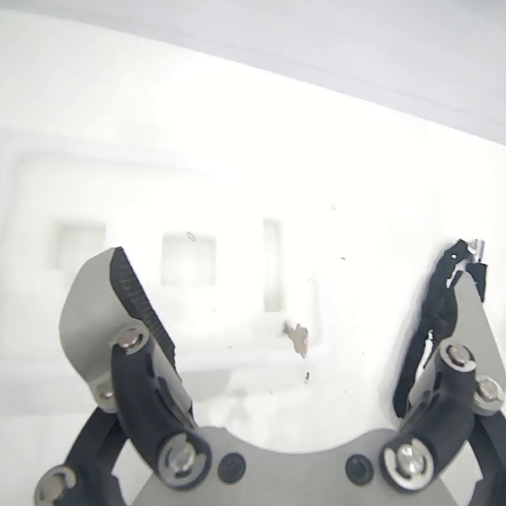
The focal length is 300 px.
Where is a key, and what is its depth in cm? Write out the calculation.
Location: (297, 338)
Edge pixels: (287, 321), (307, 349)
Apparent size = √((307 - 287)² + (349 - 321)²) = 34 px
Real size ≈ 3.9 cm
Depth = focal length × real size / apparent size = 300 × 3.9 / 34 = 34.4 cm
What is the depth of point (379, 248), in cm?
39.8
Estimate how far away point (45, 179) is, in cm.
26.1
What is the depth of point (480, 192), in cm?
50.4
